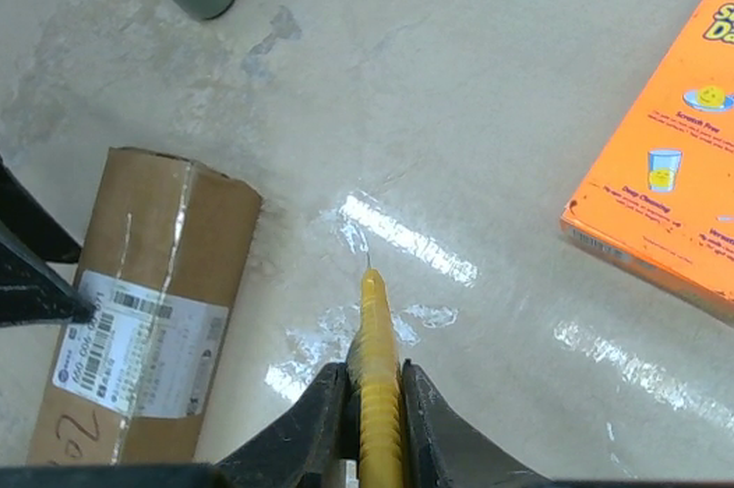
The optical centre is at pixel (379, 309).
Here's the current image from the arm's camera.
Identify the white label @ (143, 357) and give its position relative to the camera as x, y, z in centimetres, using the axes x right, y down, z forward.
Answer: (-13.9, 2.8, 32.1)
